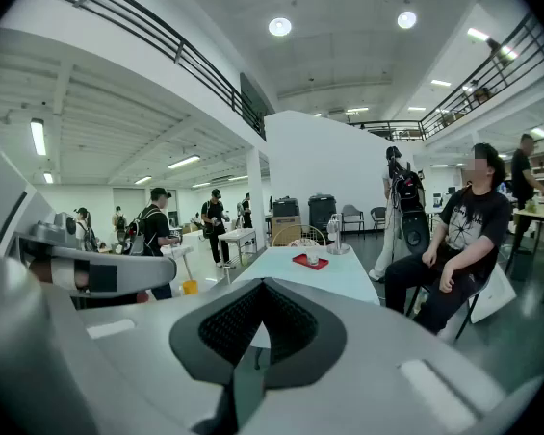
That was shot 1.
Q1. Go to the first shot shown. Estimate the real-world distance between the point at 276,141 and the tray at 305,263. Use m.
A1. 3.84

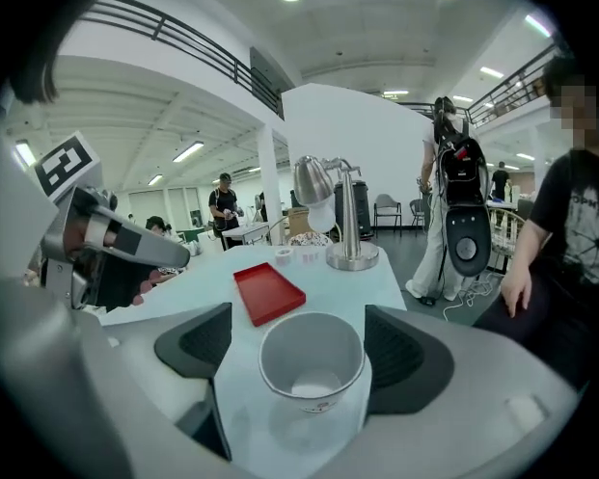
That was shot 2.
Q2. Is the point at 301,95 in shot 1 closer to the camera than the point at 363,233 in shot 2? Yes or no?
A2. No

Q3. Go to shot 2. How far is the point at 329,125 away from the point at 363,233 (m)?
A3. 2.38

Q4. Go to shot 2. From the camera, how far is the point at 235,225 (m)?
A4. 2.38

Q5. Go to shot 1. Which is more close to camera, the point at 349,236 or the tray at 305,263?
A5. tray at 305,263

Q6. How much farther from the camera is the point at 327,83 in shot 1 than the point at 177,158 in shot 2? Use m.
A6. 1.93

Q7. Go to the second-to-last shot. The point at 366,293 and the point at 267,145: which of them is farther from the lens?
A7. point at 267,145

